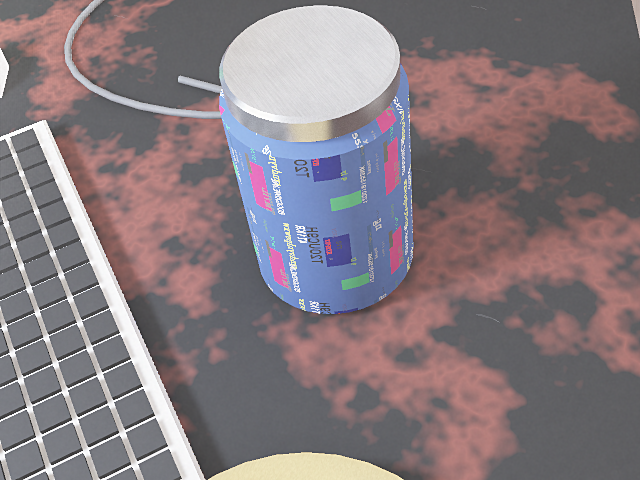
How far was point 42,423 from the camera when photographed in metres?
0.43

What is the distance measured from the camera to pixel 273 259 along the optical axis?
447 mm

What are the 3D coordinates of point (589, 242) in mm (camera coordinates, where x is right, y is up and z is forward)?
(153, -1, 487)

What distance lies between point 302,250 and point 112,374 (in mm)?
119

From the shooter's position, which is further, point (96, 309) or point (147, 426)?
point (96, 309)

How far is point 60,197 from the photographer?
53.0cm

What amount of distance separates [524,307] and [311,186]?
0.15 m

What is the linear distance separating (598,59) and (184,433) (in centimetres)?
37.4

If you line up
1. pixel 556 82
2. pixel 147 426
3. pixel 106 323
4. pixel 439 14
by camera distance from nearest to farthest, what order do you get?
1. pixel 147 426
2. pixel 106 323
3. pixel 556 82
4. pixel 439 14

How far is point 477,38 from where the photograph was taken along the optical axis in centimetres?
61.3

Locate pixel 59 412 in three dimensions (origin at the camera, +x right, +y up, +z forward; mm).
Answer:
(-131, -87, 432)

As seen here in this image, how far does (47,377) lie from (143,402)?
5.6 cm

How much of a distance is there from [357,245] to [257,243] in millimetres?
59

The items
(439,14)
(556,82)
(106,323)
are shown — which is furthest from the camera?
(439,14)

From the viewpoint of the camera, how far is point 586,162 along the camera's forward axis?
0.53 m

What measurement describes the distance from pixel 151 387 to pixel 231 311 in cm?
6.6

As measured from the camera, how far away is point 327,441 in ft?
1.40

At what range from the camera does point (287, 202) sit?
401 mm

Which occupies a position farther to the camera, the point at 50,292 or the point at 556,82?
the point at 556,82

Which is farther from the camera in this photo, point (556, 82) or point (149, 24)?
point (149, 24)

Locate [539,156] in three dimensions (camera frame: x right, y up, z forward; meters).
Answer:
(0.136, 0.052, 0.534)

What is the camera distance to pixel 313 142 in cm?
37.5

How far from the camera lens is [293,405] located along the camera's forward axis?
44.0cm
